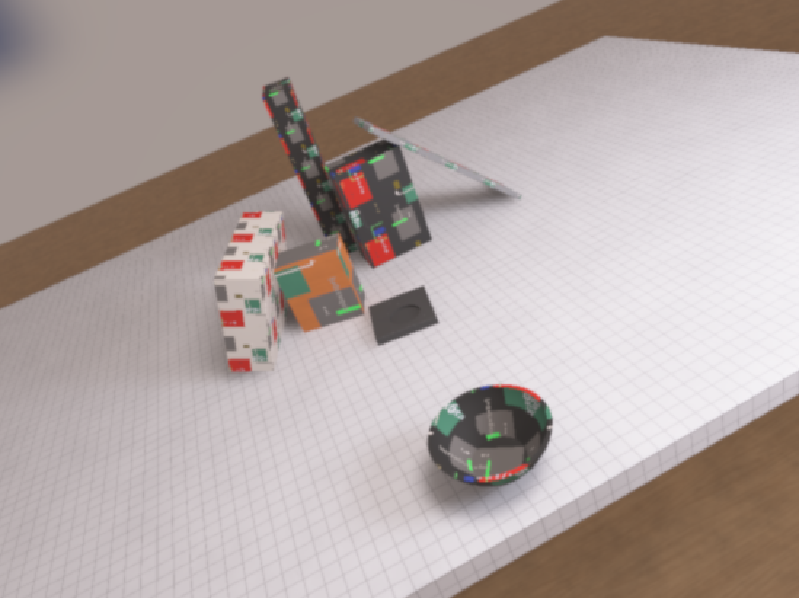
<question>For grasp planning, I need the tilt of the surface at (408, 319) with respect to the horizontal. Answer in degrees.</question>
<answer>5 degrees</answer>
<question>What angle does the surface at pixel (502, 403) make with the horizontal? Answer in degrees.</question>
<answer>58 degrees</answer>
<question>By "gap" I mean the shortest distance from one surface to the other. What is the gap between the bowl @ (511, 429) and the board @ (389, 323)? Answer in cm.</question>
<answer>17 cm</answer>
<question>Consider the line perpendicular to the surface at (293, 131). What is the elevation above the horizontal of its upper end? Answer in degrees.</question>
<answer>0 degrees</answer>
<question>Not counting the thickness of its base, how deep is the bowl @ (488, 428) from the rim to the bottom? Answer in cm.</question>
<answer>3 cm</answer>
